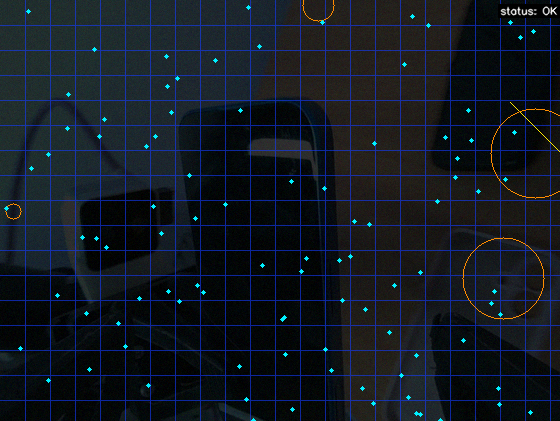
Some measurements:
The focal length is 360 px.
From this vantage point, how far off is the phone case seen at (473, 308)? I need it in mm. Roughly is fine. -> About 234 millimeters
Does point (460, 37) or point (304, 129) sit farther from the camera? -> Point (460, 37)
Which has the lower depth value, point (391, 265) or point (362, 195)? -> Point (391, 265)
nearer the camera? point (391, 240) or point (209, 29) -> Point (391, 240)
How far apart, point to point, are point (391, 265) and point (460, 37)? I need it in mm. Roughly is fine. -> About 196 millimeters
